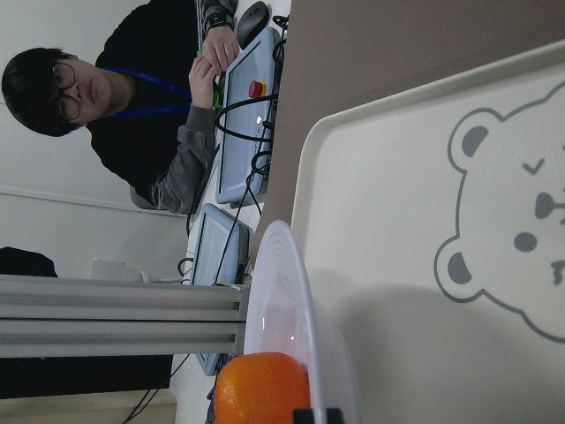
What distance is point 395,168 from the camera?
0.885 ft

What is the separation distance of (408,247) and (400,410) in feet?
0.31

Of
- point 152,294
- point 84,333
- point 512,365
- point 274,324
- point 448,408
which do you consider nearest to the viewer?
point 512,365

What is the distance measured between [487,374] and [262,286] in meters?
0.15

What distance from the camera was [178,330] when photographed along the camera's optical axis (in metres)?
0.38

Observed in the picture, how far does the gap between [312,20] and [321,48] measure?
4.4 cm

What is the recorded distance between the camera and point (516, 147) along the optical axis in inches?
7.76

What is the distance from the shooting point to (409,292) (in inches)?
9.67

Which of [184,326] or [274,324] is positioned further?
[184,326]

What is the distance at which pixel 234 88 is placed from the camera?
2.874 feet

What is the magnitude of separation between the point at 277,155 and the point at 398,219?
0.654 feet

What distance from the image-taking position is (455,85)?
22.8 centimetres

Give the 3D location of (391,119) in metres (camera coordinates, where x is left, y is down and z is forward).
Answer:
(-0.074, -0.062, 0.279)

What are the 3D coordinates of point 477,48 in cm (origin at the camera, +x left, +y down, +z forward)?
(-10.8, -9.1, 22.7)

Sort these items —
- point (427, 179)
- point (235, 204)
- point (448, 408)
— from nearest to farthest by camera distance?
point (448, 408) → point (427, 179) → point (235, 204)

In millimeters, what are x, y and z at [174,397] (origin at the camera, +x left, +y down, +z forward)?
(276, 474, 1033)

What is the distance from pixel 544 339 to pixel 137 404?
103.2 centimetres

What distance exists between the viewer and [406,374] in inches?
9.39

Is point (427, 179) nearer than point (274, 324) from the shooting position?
Yes

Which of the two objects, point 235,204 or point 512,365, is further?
point 235,204

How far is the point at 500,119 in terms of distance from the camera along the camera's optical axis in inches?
8.15

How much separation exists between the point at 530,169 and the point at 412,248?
0.08 meters

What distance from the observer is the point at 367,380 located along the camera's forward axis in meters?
0.27
